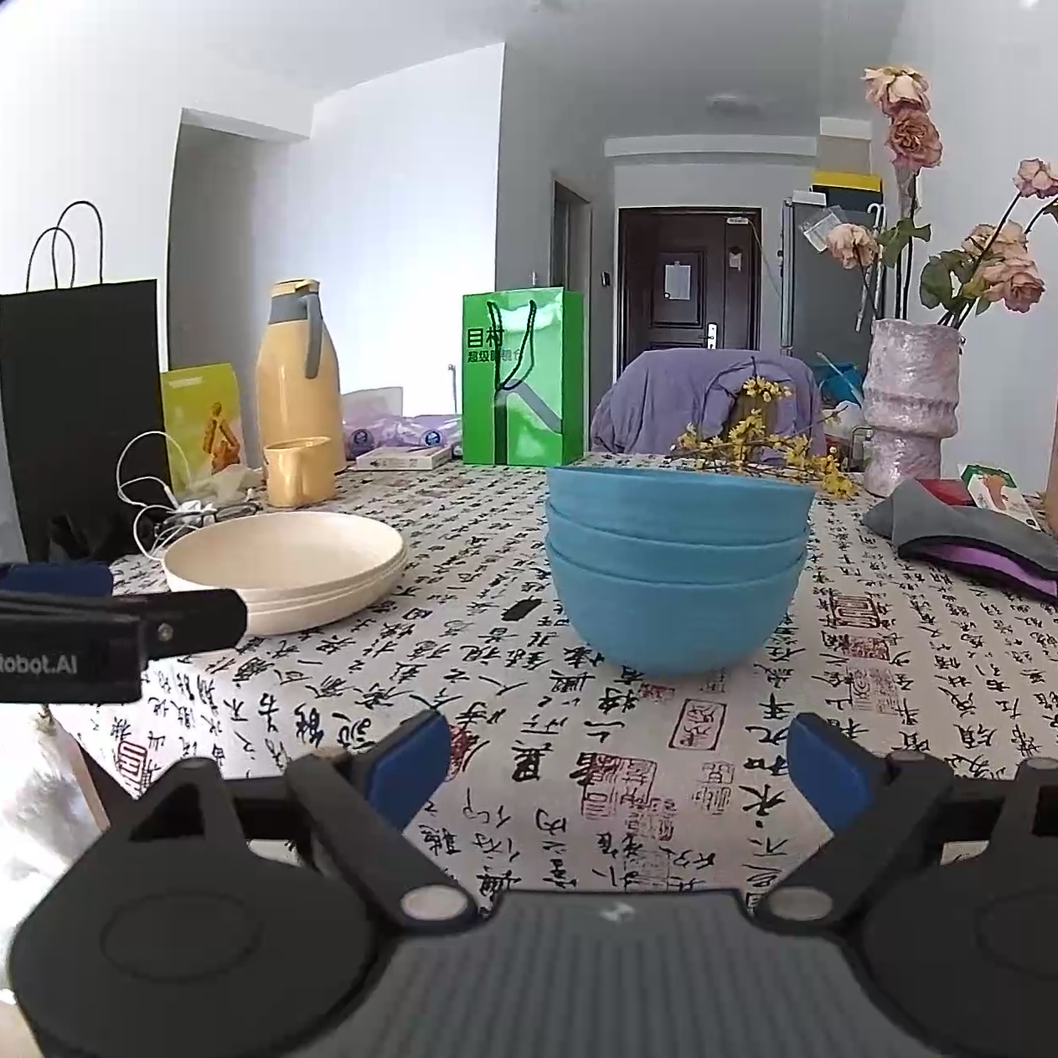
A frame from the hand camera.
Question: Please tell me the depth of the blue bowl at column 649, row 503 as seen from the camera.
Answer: Roughly 28.7 centimeters.

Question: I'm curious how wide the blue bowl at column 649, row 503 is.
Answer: Around 3.3 centimeters across.

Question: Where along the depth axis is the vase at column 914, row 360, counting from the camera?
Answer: Estimated at 70.9 centimeters.

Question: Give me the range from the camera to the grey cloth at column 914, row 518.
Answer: Roughly 54.6 centimeters.

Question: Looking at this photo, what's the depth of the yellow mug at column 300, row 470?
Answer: Somewhere near 69.4 centimeters.

